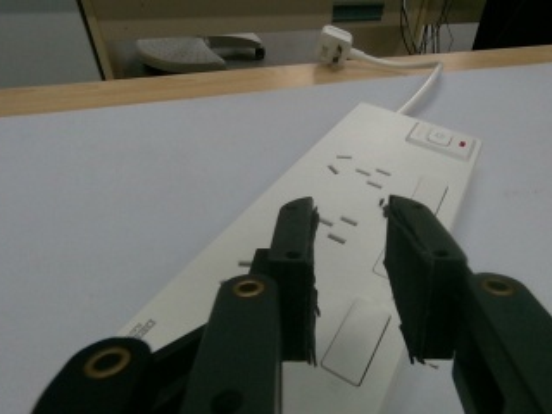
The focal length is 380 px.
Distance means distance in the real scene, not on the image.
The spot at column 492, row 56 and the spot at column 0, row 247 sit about 522mm from each other.
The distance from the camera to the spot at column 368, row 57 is 399mm.
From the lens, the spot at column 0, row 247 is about 188mm away.
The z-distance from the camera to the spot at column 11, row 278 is 175mm.
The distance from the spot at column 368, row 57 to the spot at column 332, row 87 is 110mm.
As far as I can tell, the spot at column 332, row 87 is 322mm from the camera.
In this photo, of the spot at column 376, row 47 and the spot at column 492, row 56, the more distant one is the spot at column 376, row 47.
